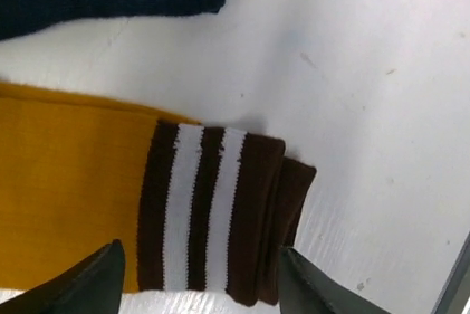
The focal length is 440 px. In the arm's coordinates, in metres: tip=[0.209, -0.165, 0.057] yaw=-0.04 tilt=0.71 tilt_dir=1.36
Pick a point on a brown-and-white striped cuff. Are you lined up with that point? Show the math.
Brown-and-white striped cuff: pixel (214, 216)
Going straight down, the gripper lands at: (190, 224)
Offset right in the picture ≈ 0.011 m
Offset up in the picture ≈ 0.003 m
Picture right, in the arm's axes = (cos(yaw), sin(yaw)) = (cos(-0.04), sin(-0.04)) = (0.999, -0.040)
Picture up, in the arm's axes = (-sin(yaw), cos(yaw)) = (0.040, 0.999)
Move = offset right · picture right + offset up · picture up = 0.011 · (0.999, -0.040) + 0.003 · (0.040, 0.999) = (0.011, 0.003) m
Target = tip + move = (0.209, -0.165) + (0.011, 0.003) = (0.220, -0.162) m
Distance to move = √(0.011² + 0.003²) = 0.011 m
Lined up (within 0.02 m)? 0.011 < 0.02, so yes
